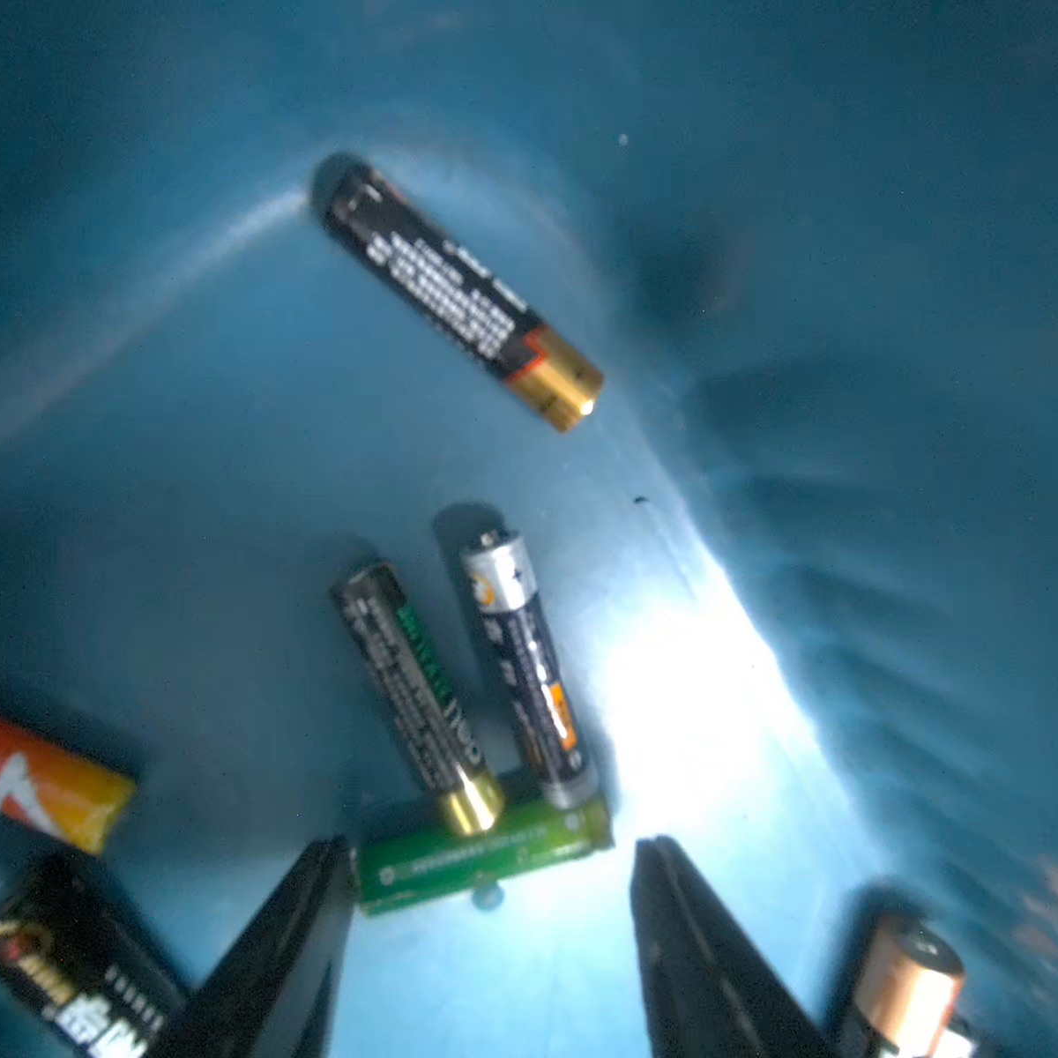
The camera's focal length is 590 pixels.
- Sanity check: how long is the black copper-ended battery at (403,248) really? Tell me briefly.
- Around 0.044 metres long.
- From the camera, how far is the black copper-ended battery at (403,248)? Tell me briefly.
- Maybe 0.082 metres.
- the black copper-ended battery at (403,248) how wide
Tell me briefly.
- Somewhere near 0.010 metres.
